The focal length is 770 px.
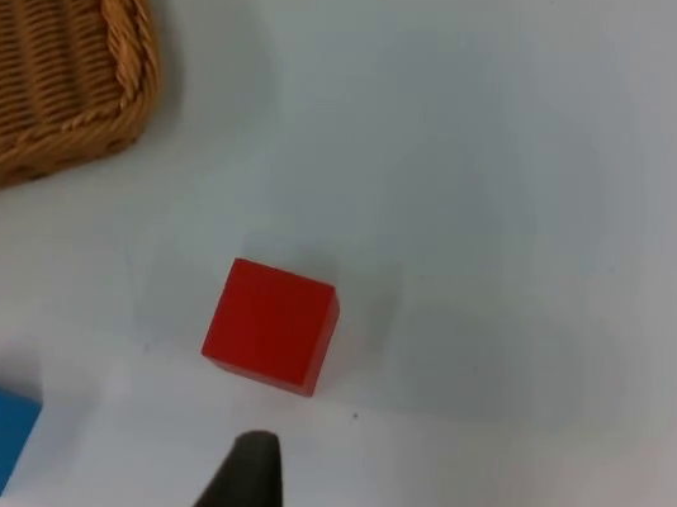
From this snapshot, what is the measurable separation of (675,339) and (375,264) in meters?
0.15

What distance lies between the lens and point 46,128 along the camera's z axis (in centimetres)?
35.8

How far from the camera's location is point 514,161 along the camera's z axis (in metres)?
0.42

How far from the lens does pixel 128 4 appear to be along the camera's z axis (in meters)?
0.38

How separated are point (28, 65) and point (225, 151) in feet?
0.40

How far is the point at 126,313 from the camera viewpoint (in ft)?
1.31

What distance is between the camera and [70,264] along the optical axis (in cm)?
41.0

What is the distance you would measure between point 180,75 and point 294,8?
0.08 metres

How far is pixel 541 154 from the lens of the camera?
1.370 ft

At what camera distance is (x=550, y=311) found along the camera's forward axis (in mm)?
391

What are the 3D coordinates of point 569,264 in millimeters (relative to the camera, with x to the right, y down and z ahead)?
(117, 6, 398)

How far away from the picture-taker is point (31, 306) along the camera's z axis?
0.40m

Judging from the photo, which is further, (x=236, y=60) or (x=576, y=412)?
(x=236, y=60)

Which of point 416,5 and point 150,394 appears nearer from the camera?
point 150,394

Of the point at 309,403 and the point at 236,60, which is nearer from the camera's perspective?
the point at 309,403

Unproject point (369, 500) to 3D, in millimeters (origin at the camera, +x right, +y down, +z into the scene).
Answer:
(15, 117, 365)

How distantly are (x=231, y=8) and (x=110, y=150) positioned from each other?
115mm

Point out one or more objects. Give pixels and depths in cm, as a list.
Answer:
- basket (102, 117): 35.8 cm
- red cube (271, 325): 34.4 cm
